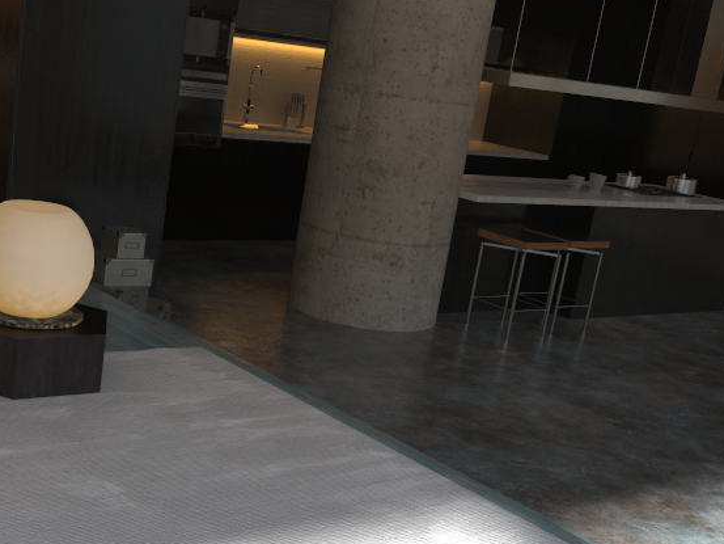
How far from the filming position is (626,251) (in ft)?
31.4

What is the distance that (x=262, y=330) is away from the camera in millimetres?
7440

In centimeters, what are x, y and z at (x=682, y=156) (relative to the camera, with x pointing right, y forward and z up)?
(337, 1282, 120)

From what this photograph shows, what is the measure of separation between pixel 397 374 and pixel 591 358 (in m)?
1.81

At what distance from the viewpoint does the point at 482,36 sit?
7.86 meters

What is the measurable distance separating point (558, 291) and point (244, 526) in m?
5.65

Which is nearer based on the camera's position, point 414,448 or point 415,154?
point 414,448

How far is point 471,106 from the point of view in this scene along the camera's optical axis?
7.99 meters

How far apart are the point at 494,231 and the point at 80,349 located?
4.72 metres

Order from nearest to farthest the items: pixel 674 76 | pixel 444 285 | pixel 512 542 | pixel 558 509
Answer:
1. pixel 512 542
2. pixel 558 509
3. pixel 444 285
4. pixel 674 76

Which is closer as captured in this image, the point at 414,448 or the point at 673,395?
the point at 414,448

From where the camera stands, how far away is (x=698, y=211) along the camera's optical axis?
33.1 ft

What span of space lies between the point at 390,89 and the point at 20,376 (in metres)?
4.15

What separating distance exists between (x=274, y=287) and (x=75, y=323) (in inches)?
176

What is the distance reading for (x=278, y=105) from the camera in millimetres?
11636

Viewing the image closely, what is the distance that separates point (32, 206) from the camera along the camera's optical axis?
427 cm

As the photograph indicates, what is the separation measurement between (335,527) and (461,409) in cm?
307

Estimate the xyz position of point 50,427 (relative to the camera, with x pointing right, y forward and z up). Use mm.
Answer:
(-1057, 3843, -527)

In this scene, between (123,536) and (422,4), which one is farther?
(422,4)

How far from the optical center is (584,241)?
28.4 feet

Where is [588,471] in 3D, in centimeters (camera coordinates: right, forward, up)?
(111, 579, -98)

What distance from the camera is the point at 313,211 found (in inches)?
316

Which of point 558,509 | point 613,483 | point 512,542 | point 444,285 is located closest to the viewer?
point 512,542
